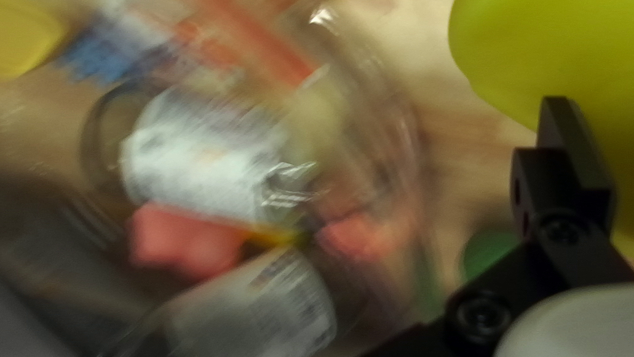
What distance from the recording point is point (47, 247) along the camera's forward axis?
64.2 cm

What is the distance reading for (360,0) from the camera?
1.314 ft

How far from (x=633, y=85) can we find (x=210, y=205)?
26.8 centimetres

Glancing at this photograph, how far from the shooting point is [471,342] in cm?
9.5

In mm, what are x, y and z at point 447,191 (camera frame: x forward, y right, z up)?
(460, 94, -9)

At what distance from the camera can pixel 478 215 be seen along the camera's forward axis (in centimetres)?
46.2

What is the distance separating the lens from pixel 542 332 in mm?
72

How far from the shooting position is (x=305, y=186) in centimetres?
36.5

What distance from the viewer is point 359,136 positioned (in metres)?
0.409

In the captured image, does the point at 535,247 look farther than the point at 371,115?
No

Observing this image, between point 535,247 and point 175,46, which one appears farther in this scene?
point 175,46

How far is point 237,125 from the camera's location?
1.181 feet

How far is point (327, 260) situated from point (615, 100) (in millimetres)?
306

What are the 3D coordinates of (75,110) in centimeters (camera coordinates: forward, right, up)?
(53.3, -18.2, 5.3)

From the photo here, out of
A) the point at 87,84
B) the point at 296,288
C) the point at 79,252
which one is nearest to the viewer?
the point at 296,288

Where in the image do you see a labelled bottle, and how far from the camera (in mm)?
[194,151], 361 mm

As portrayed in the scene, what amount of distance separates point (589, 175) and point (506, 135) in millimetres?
316

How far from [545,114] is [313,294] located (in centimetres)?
28.8
